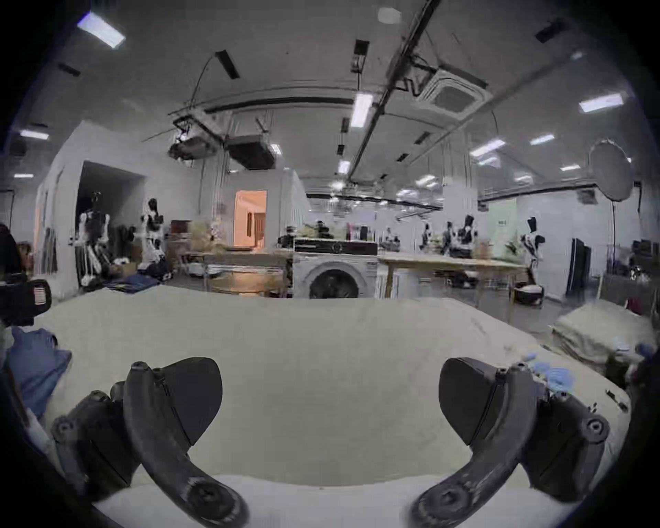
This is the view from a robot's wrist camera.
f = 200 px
[request] does the surface at (488, 271) sit closer to the lens than the surface at (336, 114) does
[reply] yes
[request] dist the surface at (440, 167) to the surface at (336, 114)? Round it.
[reply] around 433 cm
[request] Of the surface at (312, 257) and the surface at (189, 122), which is a longer way from the camera?
[reply] the surface at (189, 122)
[request] Find the distance between the surface at (208, 236) and the surface at (488, 271). Round it.
[reply] around 239 cm
[request] How far apart are the surface at (182, 131) and the surface at (189, 122) in real space, point to point? Round it.
[reply] around 32 cm
